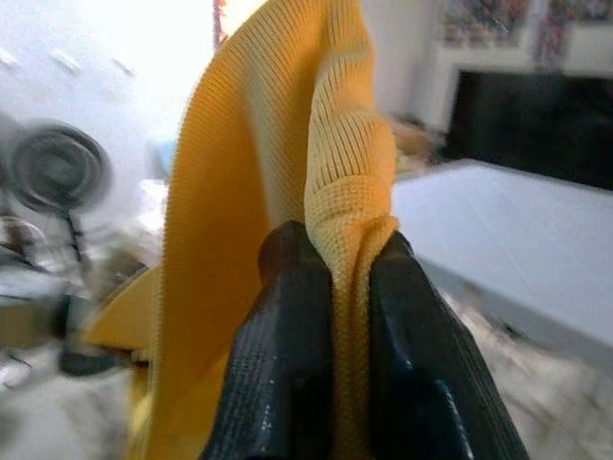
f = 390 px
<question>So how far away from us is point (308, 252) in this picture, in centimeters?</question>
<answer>About 7.1 centimeters</answer>
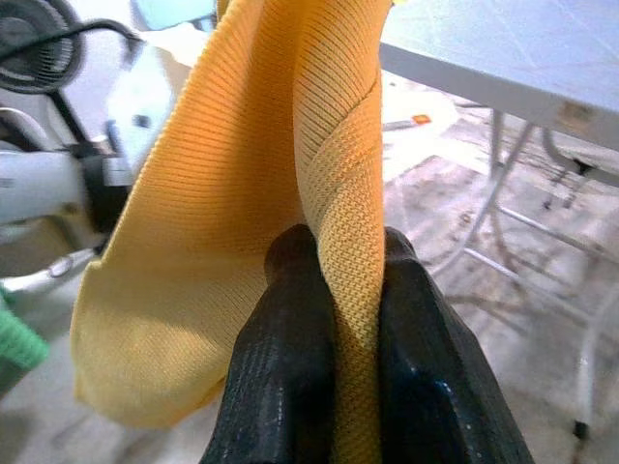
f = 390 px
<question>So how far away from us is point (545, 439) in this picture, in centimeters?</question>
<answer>About 80.8 centimeters</answer>
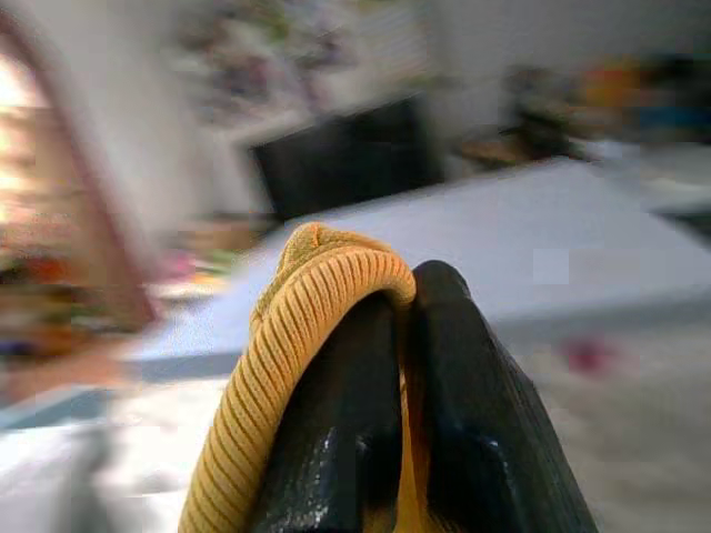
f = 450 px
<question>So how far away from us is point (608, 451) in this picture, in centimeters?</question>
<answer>About 88.6 centimeters</answer>
